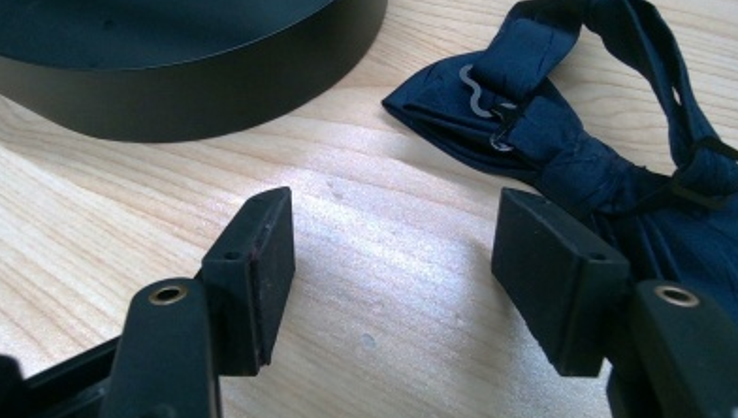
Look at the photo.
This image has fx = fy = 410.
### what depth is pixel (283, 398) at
0.093 meters

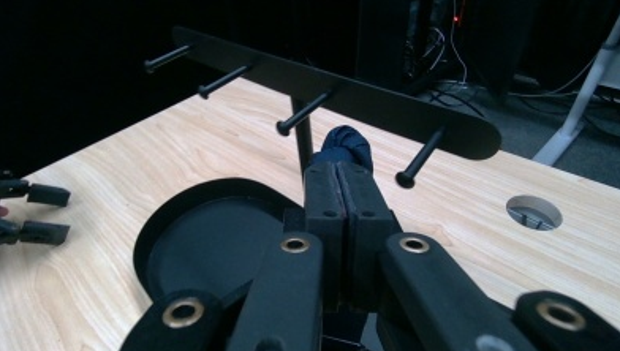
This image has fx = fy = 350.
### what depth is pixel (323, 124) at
0.510 meters

